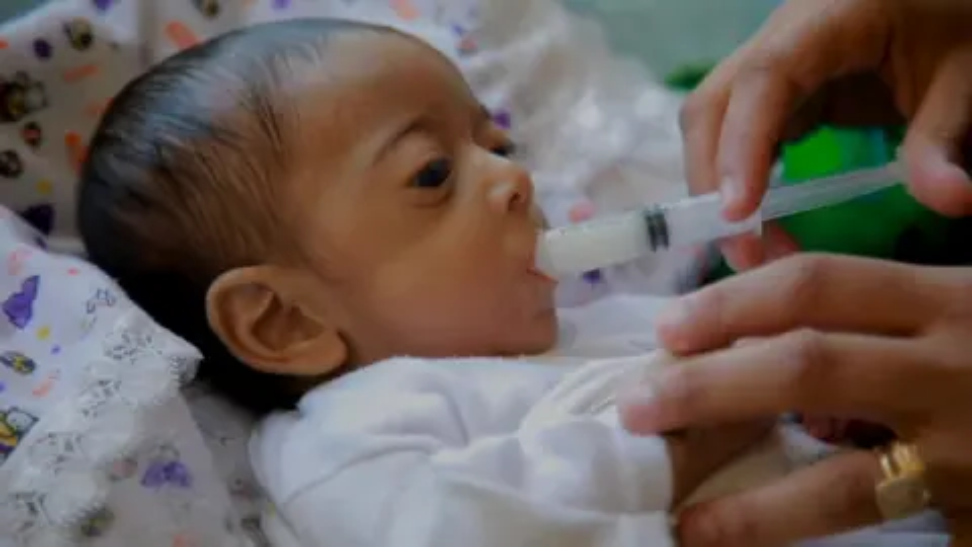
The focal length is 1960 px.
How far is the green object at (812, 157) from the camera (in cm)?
54.2
